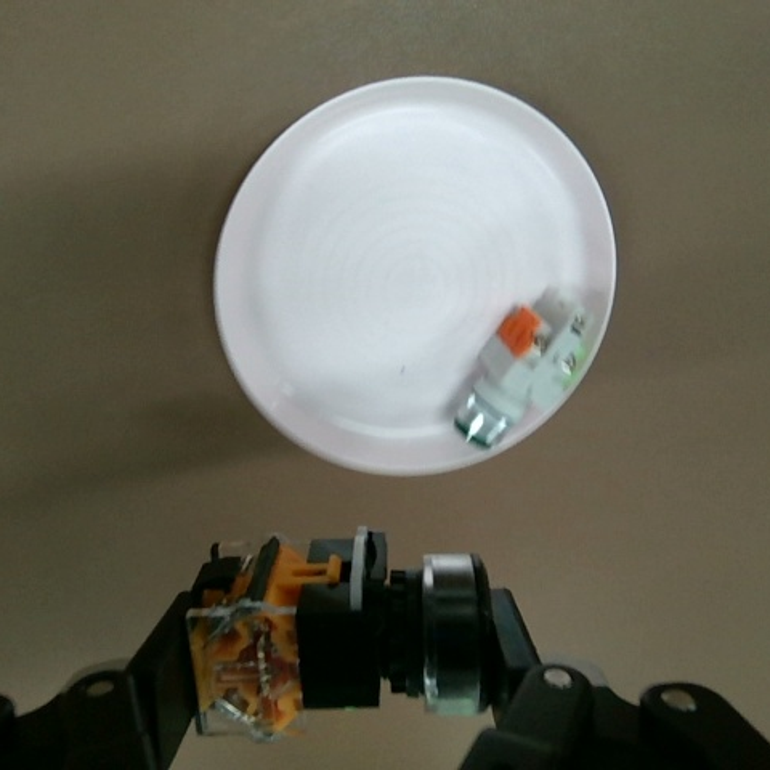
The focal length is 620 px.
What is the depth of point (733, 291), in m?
0.320
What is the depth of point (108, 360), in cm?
29.9
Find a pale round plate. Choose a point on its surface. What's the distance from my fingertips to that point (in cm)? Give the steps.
Where the fingertips would meet: at (344, 613), depth ≈ 16.4 cm
Pale round plate: at (419, 207), depth ≈ 28.4 cm
Ahead = object depth − fingertip depth = 28.4 − 16.4 = 12.0 cm
Right of the fingertips ≈ 2.6 cm
Down from the fingertips ≈ -14.2 cm
Straight-line distance = √(ahead² + right² + down²) = √(12.0² + 2.6² + (-14.2)²) = 18.8 cm
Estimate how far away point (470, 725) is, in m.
0.430
